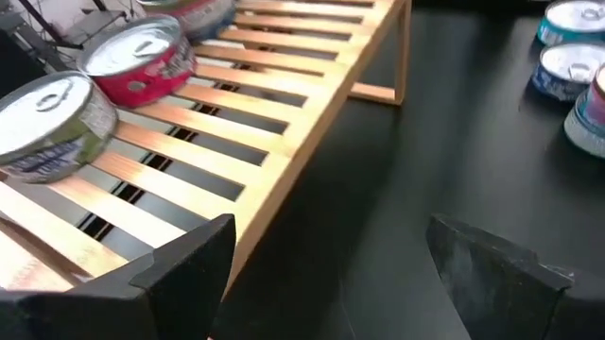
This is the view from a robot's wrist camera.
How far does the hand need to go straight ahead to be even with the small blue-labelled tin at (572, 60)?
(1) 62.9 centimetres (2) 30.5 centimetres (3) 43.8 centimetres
2

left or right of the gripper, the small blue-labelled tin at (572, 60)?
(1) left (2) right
2

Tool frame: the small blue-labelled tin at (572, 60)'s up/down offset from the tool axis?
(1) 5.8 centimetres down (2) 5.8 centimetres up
2

